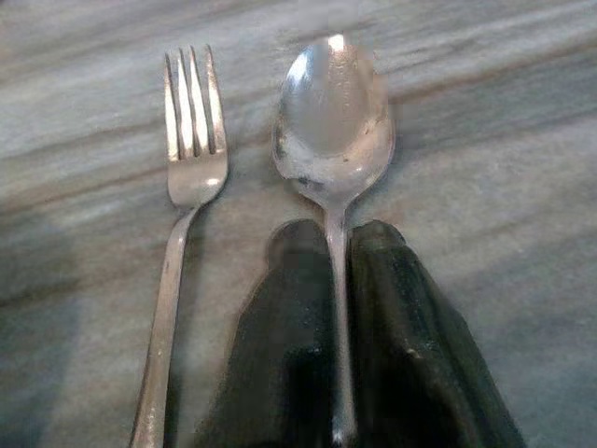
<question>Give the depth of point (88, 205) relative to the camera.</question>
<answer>Roughly 13.6 centimeters</answer>
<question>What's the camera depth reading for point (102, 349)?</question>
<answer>Roughly 9.8 centimeters</answer>
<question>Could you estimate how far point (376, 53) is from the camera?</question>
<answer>Roughly 16.9 centimeters</answer>
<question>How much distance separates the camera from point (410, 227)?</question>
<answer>Roughly 10.6 centimeters</answer>
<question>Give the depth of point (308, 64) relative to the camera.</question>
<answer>Roughly 12.6 centimeters</answer>
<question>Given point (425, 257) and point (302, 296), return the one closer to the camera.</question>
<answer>Point (302, 296)</answer>
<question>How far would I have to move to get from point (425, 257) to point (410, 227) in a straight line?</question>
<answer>Roughly 1.0 centimeters</answer>
